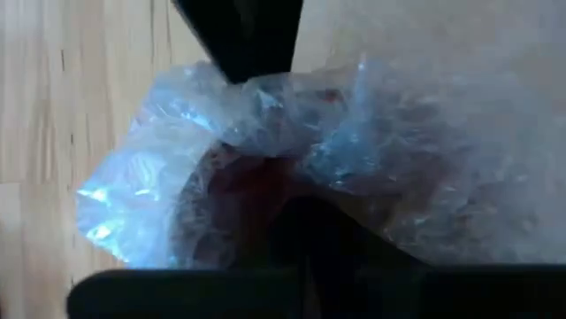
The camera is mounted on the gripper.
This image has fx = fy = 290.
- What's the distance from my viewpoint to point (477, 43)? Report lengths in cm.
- Roughly 15.4 cm.
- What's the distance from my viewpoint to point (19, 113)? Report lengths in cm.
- Roughly 18.4 cm.
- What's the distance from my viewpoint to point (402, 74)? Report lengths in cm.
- Roughly 15.8 cm.
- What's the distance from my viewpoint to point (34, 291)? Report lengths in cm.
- Roughly 18.4 cm.
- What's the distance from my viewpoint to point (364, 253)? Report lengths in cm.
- Roughly 6.2 cm.
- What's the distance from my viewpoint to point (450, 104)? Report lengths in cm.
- Roughly 15.5 cm.
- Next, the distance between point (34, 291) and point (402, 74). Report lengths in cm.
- Close to 26.3 cm.
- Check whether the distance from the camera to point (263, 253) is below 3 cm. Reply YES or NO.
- NO
